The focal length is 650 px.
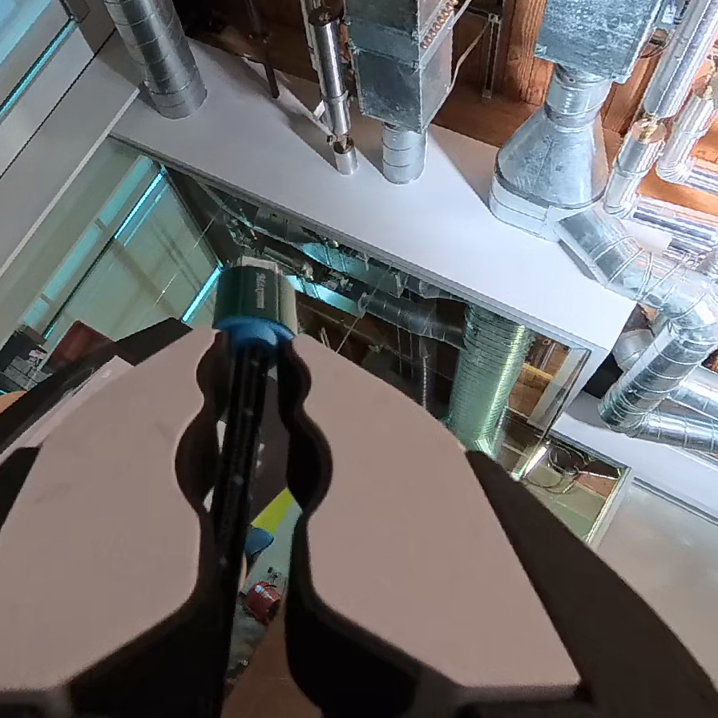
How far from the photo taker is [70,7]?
11.178 feet

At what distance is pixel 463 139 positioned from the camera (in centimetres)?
340.9

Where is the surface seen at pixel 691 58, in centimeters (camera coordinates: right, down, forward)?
(92.4, -85.6, 204.9)

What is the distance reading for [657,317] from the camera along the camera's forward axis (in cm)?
342.7

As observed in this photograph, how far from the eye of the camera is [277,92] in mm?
3608

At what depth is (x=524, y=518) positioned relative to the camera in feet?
0.285

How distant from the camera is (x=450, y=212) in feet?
10.730

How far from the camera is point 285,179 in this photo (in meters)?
3.439

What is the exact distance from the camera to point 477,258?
317.9cm

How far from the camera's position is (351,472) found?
0.299 ft
